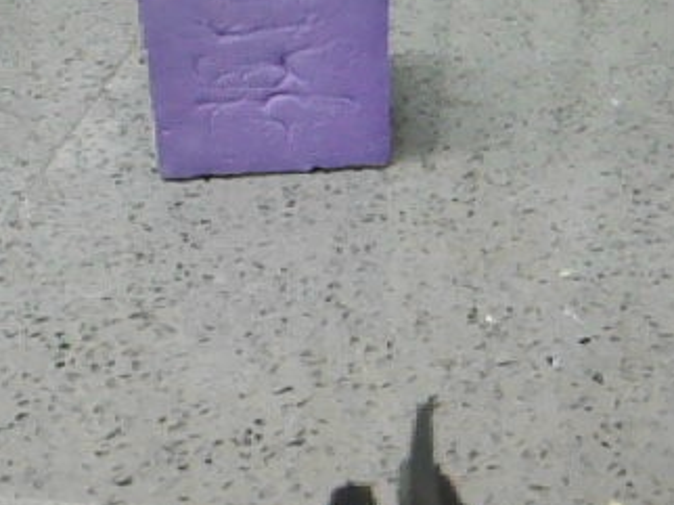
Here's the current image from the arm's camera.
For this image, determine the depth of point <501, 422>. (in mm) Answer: I'd say 191mm.
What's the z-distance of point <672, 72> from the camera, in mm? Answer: It's 310mm away.
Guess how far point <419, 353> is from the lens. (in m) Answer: Roughly 0.208m.
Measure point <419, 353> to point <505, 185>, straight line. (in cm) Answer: Approximately 6.9cm.
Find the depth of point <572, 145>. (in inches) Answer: Looks like 10.8in.
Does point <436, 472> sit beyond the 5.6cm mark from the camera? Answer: yes
